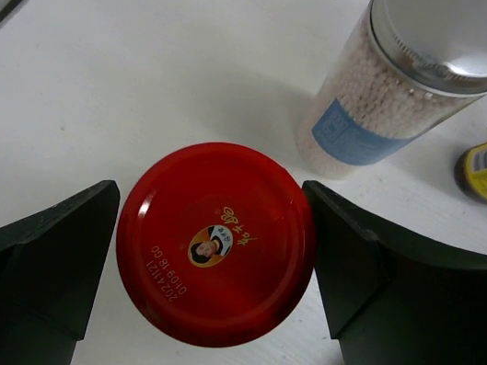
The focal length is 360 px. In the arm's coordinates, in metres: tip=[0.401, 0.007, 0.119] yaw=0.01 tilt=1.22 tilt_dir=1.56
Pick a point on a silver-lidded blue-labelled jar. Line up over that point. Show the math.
Silver-lidded blue-labelled jar: pixel (434, 43)
Going straight down, the gripper lands at: (208, 189)
Error right in the image ≈ 0.076 m
Error up in the image ≈ 0.040 m
Image right, in the arm's axes = (cos(yaw), sin(yaw)) = (cos(0.01), sin(0.01)) = (1.000, 0.010)
Image up, in the arm's axes = (-sin(yaw), cos(yaw)) = (-0.010, 1.000)
Move = error right × image right + error up × image up = 0.076 × (1.000, 0.010) + 0.040 × (-0.010, 1.000) = (0.076, 0.041) m
Goal = tip + move = (0.401, 0.007) + (0.076, 0.041) = (0.477, 0.048) m
Distance to move = √(0.076² + 0.041²) = 0.086 m
Lined up to begin with (within 0.02 m)? 0.086 ≥ 0.02, so no
